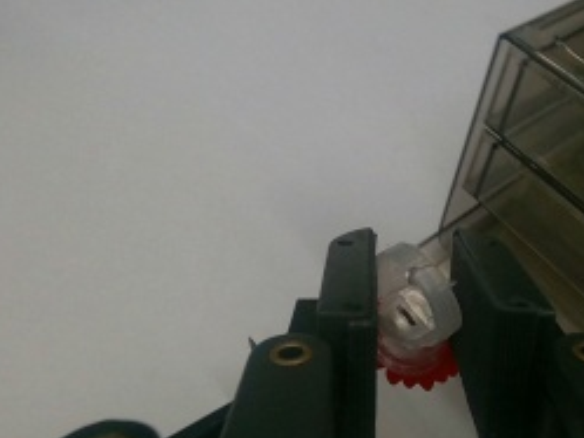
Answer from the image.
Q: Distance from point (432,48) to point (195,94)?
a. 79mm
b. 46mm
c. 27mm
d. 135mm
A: d
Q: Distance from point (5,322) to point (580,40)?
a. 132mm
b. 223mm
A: b
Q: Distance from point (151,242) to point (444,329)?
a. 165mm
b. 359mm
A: a
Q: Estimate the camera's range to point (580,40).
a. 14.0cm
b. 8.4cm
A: a
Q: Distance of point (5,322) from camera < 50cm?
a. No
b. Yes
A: b
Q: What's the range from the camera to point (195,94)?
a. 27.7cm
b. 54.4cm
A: a
